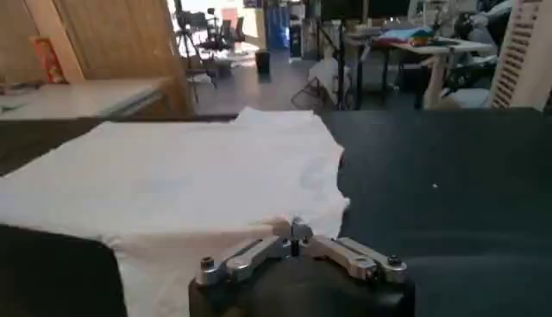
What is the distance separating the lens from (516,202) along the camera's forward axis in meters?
0.36

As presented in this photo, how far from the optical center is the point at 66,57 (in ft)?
4.84

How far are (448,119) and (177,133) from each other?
0.62 m

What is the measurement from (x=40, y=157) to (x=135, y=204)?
34.0cm

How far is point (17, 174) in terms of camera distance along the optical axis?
1.698 feet

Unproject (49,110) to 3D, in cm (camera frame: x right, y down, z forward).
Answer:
(-76.1, -17.1, 92.4)

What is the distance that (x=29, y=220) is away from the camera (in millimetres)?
392

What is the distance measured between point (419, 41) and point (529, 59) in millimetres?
677

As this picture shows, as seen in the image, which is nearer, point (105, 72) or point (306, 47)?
point (105, 72)

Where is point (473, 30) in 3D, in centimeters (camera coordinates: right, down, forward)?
(161.5, -108.3, 228.4)

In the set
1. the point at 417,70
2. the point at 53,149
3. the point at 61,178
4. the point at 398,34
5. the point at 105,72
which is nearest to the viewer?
the point at 61,178

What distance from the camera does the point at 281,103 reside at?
3.61 metres

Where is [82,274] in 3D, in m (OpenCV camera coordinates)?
(-0.219, 0.126, 0.311)

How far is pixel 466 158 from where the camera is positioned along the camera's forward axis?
0.47 m

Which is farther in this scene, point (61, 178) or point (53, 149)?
point (53, 149)

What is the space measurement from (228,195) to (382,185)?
231mm

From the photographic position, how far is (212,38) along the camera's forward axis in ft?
19.49

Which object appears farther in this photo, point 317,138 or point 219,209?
point 317,138

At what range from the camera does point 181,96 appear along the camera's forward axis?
4.198 ft

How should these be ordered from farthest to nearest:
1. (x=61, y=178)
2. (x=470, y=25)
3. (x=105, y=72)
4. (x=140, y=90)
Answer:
(x=470, y=25), (x=105, y=72), (x=140, y=90), (x=61, y=178)

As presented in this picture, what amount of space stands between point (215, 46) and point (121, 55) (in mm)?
4964

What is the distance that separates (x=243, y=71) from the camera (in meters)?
5.57

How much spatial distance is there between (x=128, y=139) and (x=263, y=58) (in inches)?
199.66
